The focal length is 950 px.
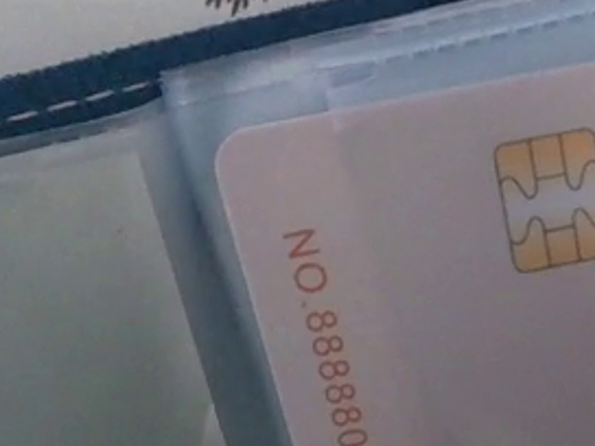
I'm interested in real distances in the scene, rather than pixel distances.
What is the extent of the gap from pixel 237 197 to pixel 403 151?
0.046 feet

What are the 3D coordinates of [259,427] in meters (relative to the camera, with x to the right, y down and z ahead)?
(-0.003, 0.019, 0.088)

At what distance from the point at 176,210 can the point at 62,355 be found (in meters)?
0.017

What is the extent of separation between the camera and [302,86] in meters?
0.079

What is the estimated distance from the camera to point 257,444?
88 millimetres

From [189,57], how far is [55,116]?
0.012 meters

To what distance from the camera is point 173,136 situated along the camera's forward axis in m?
0.085

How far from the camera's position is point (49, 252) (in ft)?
0.288

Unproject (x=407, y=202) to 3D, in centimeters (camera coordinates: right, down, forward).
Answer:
(0.9, -0.2, 7.9)

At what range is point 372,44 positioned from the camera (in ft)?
0.259

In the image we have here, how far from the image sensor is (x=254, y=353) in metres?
0.086

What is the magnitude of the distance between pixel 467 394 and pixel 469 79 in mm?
27

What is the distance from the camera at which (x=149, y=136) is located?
8.6cm

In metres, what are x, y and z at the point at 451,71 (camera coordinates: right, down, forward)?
(0.013, -0.012, 0.077)

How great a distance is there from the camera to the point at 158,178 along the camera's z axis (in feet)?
0.280

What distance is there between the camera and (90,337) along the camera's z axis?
0.291 ft

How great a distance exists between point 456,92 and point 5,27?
39 mm

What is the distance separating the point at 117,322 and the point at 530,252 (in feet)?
0.120
